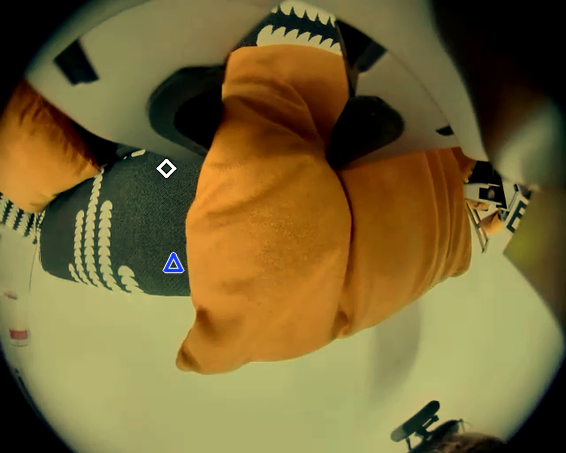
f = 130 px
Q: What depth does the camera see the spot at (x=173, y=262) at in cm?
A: roughly 16.7 cm
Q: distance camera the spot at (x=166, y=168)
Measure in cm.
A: roughly 17.6 cm
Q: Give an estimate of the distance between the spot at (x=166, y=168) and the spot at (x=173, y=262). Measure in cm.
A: roughly 15.8 cm
